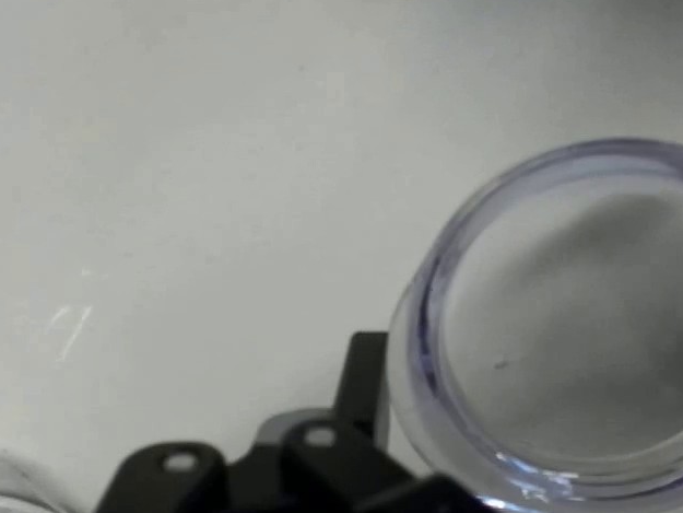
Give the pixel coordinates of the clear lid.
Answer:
(607, 318)

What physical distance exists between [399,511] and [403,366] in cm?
5.4

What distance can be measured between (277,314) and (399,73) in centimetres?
7.6

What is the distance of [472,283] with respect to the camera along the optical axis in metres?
0.223

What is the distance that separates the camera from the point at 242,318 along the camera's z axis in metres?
0.233

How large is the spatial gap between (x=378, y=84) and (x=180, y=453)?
120 millimetres

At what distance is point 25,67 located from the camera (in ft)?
0.688

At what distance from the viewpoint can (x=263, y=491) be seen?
11.5cm

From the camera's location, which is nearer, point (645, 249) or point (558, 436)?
point (645, 249)

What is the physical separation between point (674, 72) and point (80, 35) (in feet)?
0.486

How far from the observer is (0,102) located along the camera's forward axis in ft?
0.701

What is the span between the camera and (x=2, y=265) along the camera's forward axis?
0.231 m

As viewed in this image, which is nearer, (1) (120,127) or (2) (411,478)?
(2) (411,478)

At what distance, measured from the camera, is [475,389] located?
0.236 m

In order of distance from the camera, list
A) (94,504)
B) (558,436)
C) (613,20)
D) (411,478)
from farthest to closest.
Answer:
1. (94,504)
2. (558,436)
3. (613,20)
4. (411,478)

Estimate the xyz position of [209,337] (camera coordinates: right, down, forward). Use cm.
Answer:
(-3.8, 2.3, 23.7)

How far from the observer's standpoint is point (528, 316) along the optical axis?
0.227 m

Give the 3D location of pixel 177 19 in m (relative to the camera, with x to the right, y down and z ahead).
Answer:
(-0.039, -0.058, 0.202)
